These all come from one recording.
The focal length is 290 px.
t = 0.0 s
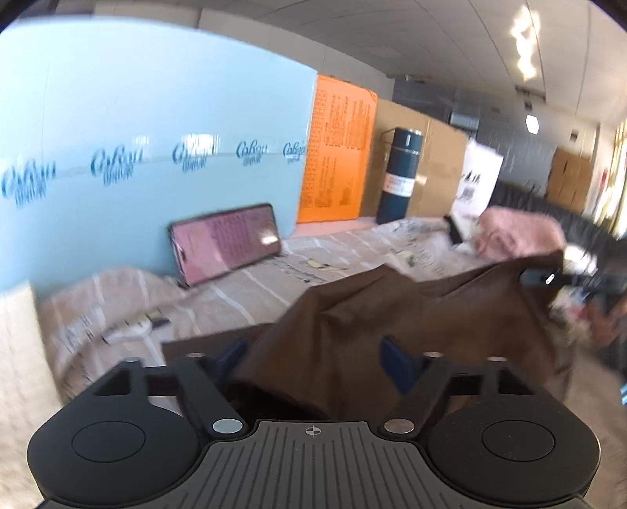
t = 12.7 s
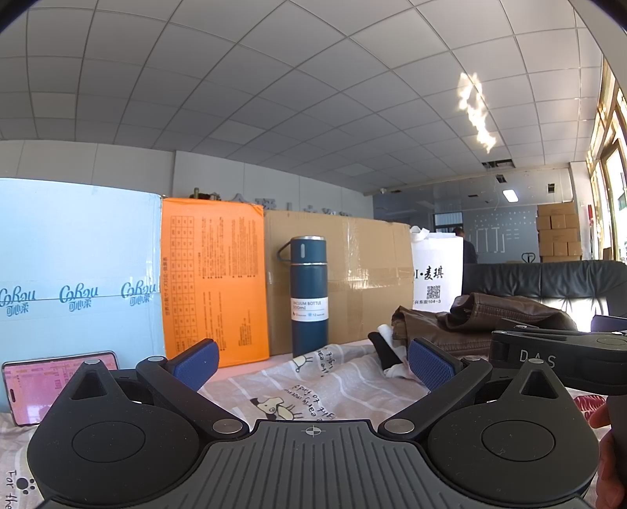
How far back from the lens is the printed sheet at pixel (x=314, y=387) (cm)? 31.3 cm
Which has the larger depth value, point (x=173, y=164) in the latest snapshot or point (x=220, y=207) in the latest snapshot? Point (x=173, y=164) in the latest snapshot
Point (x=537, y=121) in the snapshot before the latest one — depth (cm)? 399.4 cm
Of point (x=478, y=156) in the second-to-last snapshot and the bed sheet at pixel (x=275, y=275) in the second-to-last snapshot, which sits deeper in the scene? Point (x=478, y=156) in the second-to-last snapshot
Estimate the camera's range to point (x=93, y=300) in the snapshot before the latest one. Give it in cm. 18.8 cm
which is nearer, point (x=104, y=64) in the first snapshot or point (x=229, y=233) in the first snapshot Point (x=104, y=64) in the first snapshot
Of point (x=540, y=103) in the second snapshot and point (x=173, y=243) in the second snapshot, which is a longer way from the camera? Point (x=540, y=103) in the second snapshot
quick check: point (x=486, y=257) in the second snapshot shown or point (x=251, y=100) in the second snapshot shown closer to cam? Point (x=251, y=100) in the second snapshot shown
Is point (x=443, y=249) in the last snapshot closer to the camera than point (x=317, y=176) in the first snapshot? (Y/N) N
